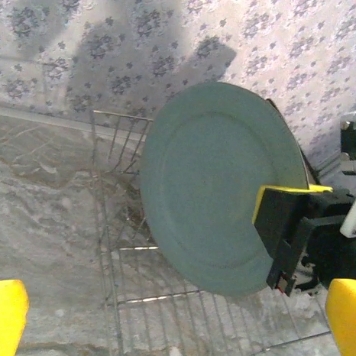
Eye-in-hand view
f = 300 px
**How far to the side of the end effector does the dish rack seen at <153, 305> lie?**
3.4 cm to the left

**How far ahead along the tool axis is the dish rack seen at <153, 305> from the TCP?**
27.2 cm

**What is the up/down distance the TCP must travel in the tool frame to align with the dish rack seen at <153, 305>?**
30.4 cm down

